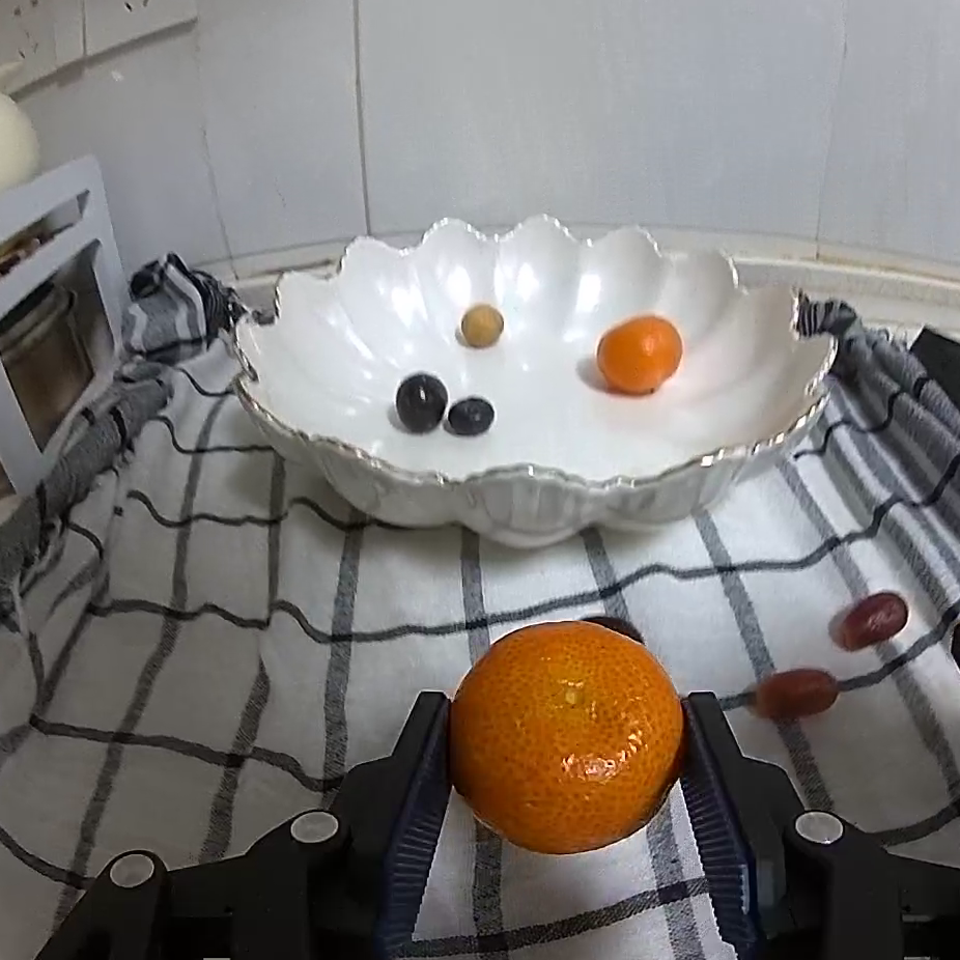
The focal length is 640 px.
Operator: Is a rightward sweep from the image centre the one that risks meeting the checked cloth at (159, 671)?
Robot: No
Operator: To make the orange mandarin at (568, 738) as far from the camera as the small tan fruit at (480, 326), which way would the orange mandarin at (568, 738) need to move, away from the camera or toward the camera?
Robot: Away from the camera
